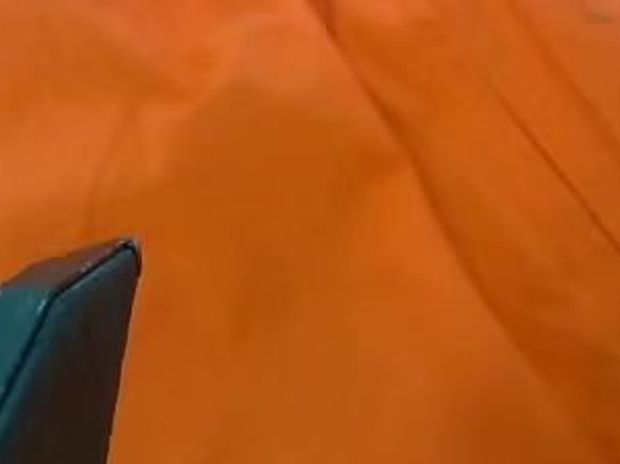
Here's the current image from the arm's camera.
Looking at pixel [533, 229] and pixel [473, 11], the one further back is pixel [473, 11].
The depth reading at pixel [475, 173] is 165mm.
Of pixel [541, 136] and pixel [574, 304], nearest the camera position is pixel [574, 304].
